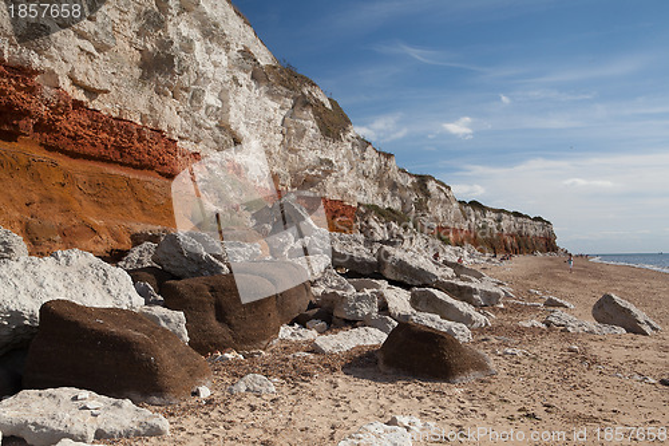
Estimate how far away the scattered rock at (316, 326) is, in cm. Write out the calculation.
Edges: (306, 322), (327, 329)
Physical span ≈ 37.4 cm
Span in pixels = √((327 - 306)² + (329 - 322)²) = 22 px
Focal length ≈ 420 px
Depth = focal length · physical span / span in pixels = 420 · 37.4 / 22 = 714.0 cm
